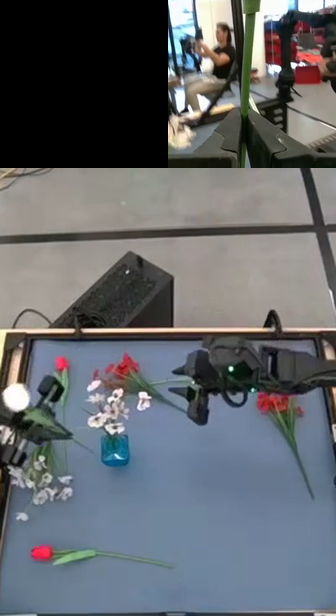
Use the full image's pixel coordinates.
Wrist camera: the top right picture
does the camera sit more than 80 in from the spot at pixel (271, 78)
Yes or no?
Yes.
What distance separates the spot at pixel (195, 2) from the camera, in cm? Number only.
446.6
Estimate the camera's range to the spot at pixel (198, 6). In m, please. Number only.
4.521
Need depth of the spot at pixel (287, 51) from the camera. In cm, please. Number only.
88.6
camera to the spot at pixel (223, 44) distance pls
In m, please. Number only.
2.669
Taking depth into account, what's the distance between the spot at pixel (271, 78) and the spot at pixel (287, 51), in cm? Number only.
417.5
